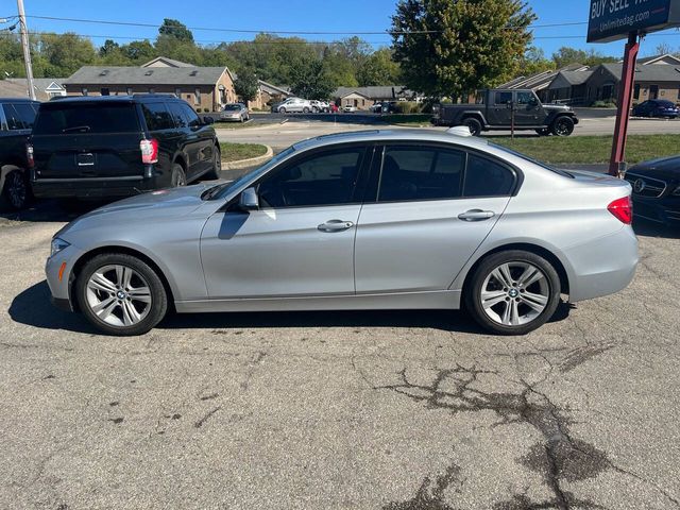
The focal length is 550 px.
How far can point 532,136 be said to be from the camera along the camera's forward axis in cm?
2406

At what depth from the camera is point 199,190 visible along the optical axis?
5047 mm

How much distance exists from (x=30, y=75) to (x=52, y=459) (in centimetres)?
3194

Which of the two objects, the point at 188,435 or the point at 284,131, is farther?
the point at 284,131

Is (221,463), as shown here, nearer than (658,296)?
Yes

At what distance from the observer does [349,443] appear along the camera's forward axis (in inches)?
119

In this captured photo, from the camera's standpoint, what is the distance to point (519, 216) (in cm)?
417

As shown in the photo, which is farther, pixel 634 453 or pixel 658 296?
pixel 658 296

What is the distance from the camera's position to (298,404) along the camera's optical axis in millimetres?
3426

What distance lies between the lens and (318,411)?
3340mm

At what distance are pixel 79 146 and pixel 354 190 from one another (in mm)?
5444

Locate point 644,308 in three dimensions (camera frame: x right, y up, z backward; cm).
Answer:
(274, -48, -491)

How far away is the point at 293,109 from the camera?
235 feet

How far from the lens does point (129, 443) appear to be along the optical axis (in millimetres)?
3061

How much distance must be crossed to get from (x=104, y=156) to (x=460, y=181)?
5.77 meters

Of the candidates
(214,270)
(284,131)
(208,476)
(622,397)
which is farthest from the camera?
(284,131)

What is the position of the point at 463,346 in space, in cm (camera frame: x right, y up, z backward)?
(95, -70, -417)

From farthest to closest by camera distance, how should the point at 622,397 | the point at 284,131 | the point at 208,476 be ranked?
the point at 284,131
the point at 622,397
the point at 208,476

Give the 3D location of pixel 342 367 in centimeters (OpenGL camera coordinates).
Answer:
(2, -80, -388)

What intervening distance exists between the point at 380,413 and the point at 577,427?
1.13 metres

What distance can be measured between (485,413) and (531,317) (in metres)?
1.30

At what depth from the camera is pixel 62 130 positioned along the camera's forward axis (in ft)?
25.9

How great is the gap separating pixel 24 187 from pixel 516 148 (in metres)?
14.0
